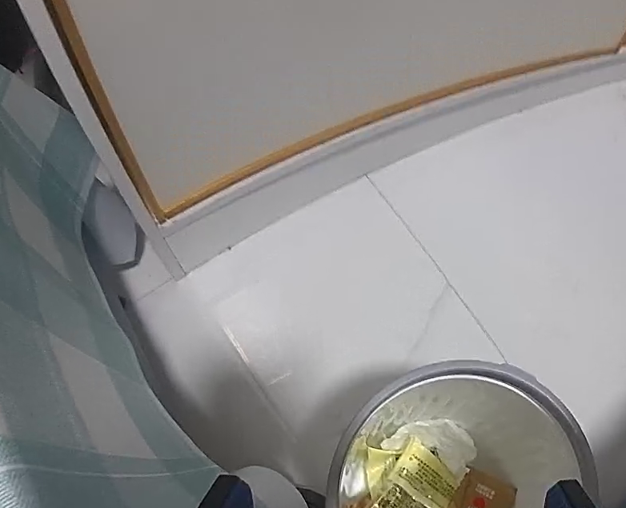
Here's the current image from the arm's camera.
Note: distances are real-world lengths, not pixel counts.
Between pixel 191,227 and pixel 599,377, the distance is 54.3 cm.
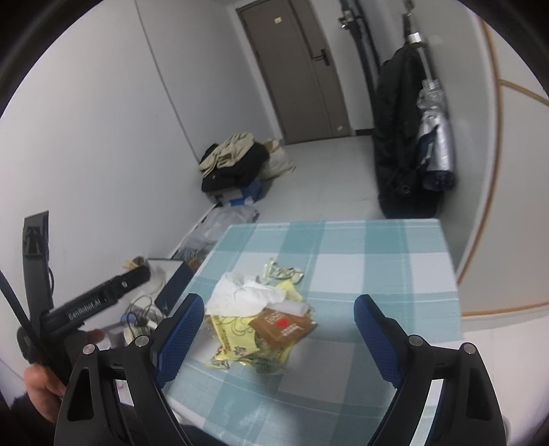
Between pixel 262,245 and pixel 214,284, the distance is 11.4 cm.
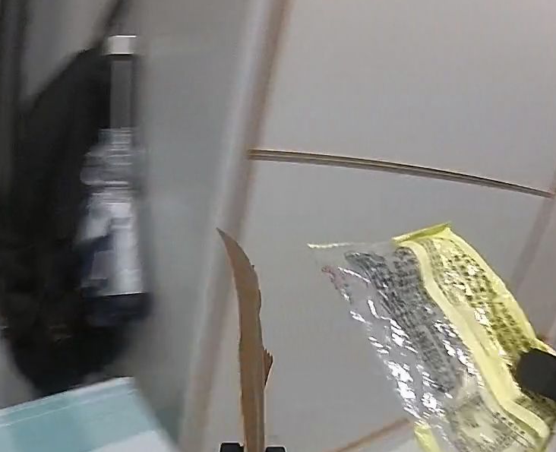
Between pixel 134,187 and pixel 488,154, the distance is 49.1 cm.
